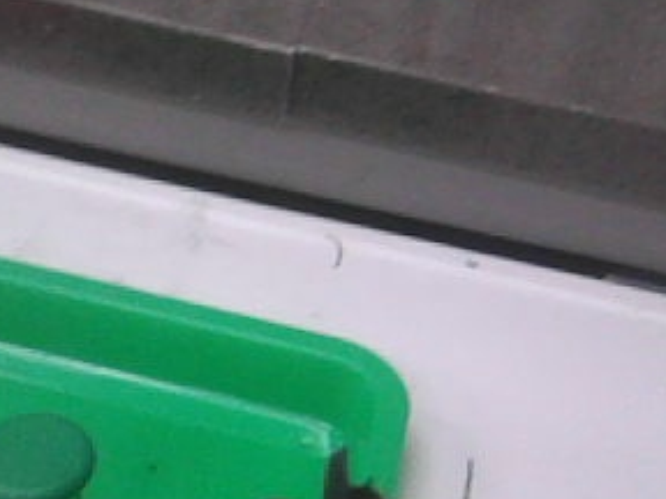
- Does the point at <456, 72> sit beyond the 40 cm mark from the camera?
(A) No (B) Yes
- B
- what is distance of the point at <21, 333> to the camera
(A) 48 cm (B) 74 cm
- A
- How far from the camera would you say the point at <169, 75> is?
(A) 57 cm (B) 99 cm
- A
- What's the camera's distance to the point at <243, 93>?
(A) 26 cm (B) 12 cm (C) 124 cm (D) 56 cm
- D
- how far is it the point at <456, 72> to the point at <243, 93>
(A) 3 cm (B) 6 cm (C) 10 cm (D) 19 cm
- C
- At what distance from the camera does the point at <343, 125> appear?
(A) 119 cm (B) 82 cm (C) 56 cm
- C
